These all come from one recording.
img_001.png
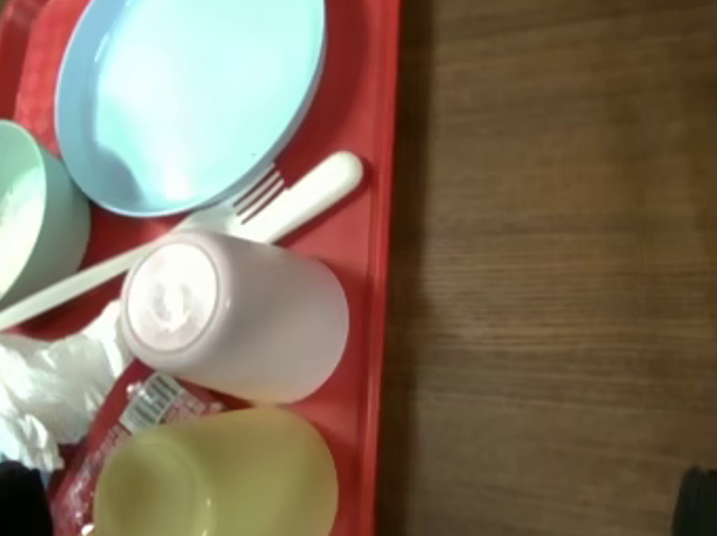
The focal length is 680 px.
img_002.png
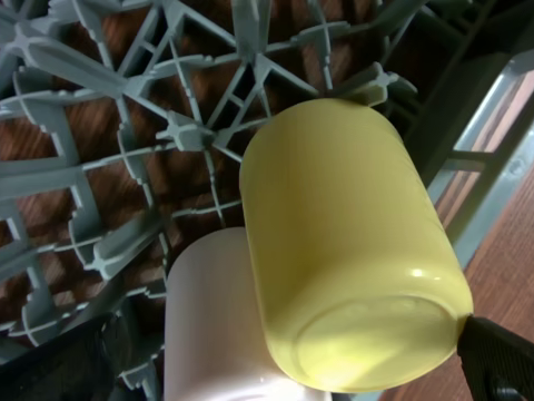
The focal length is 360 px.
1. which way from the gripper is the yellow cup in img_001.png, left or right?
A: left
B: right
A
